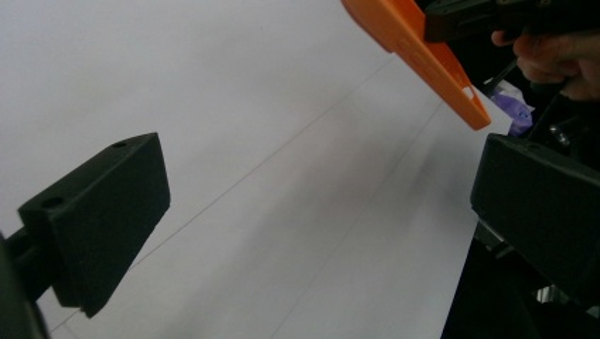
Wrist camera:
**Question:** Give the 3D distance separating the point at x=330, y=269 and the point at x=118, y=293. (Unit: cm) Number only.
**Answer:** 14.2

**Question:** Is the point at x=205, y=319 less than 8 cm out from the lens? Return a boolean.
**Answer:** False

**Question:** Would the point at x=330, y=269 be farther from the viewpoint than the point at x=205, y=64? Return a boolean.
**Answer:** False

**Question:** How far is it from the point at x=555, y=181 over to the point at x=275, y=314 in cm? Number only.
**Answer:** 18.2

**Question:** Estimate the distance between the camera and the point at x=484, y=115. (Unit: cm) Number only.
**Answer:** 20.1

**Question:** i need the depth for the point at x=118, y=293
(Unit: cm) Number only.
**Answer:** 17.4

